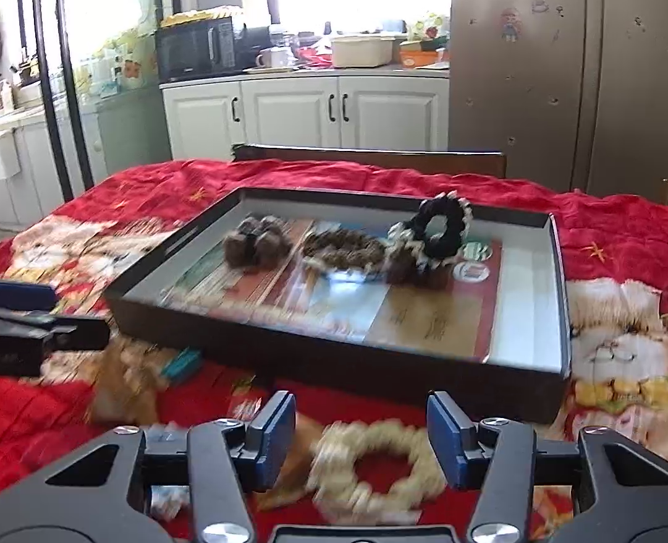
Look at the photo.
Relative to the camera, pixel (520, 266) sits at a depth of 368 mm.
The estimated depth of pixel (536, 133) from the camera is 1227 mm.
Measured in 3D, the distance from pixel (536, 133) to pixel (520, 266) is 1045 mm.
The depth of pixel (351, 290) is 358 mm.
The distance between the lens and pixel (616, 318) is 302 mm.
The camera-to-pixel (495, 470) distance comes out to 71 mm.
